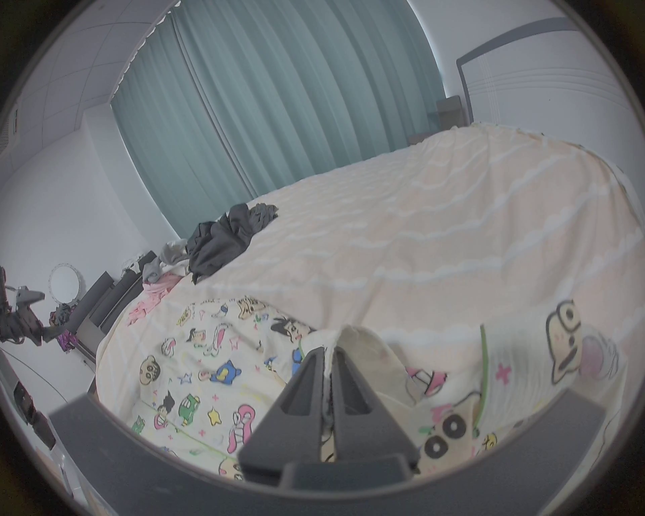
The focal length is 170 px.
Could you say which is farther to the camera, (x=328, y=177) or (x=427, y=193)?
(x=328, y=177)

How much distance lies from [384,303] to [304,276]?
13.7 cm

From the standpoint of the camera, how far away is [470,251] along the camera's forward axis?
16.7 centimetres

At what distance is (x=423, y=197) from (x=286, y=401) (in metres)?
0.36

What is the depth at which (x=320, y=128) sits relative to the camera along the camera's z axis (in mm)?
1097

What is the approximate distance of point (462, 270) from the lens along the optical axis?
6.05 inches

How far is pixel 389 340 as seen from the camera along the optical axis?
0.454 ft

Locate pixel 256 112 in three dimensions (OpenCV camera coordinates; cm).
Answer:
(-51.5, -113.9, 105.9)

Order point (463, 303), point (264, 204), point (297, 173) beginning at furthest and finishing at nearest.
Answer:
point (297, 173) → point (264, 204) → point (463, 303)

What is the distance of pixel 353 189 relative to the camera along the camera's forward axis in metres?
0.53

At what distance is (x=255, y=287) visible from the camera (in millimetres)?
302

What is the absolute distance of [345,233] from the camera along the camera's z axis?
0.32m

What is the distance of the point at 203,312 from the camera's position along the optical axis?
287mm

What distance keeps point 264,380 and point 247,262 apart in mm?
305

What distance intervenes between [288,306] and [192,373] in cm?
17.9

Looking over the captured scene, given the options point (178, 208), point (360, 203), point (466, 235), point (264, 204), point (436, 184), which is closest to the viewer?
point (466, 235)

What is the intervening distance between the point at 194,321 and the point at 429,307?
38.1cm

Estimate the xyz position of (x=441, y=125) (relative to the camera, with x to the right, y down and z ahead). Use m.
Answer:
(0.837, -0.929, 0.881)

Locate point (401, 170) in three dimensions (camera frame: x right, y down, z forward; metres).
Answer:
(0.254, -0.280, 0.491)

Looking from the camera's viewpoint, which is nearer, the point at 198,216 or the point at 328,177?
the point at 328,177

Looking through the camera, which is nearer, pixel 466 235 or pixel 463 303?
pixel 463 303

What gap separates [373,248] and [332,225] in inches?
5.72

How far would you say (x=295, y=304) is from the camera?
0.735 ft
